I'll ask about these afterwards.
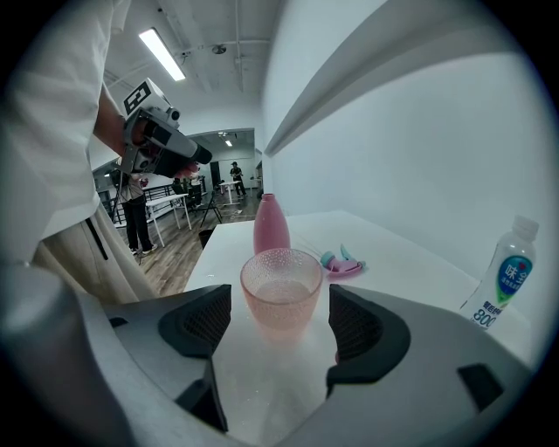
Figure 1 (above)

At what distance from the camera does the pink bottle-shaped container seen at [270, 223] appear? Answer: approximately 0.8 ft
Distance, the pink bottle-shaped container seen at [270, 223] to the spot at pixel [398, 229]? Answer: approximately 1.5 ft
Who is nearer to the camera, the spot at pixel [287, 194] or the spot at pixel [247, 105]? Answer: the spot at pixel [287, 194]
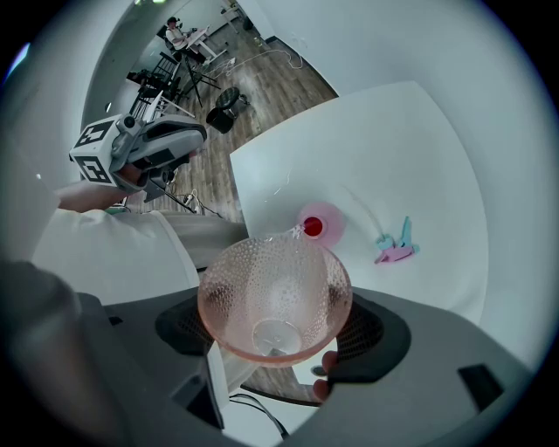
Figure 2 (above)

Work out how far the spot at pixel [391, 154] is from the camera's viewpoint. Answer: approximately 0.7 ft
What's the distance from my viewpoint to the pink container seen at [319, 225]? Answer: approximately 0.4 ft
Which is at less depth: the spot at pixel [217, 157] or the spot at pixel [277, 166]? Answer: the spot at pixel [277, 166]
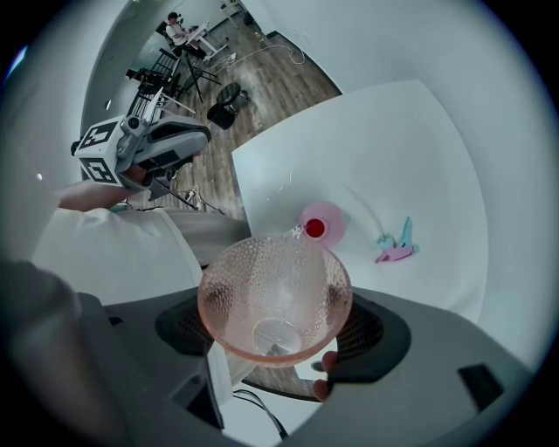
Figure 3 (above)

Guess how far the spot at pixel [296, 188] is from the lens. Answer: approximately 1.0 ft
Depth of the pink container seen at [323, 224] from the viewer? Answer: approximately 0.4 ft
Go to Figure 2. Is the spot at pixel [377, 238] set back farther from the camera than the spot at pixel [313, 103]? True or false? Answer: false
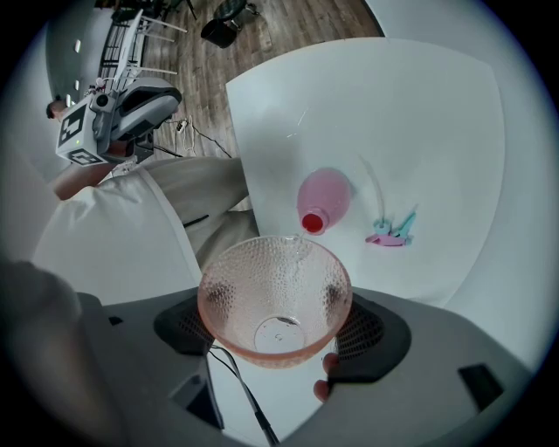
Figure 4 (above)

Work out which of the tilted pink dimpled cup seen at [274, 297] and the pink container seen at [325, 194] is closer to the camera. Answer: the tilted pink dimpled cup
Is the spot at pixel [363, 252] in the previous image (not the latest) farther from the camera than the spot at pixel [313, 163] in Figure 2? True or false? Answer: false
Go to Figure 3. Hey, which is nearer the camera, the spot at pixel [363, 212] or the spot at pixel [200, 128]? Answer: the spot at pixel [200, 128]
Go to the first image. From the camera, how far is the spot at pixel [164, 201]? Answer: approximately 6.3 ft
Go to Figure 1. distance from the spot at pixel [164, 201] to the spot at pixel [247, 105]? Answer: approximately 9.6 ft
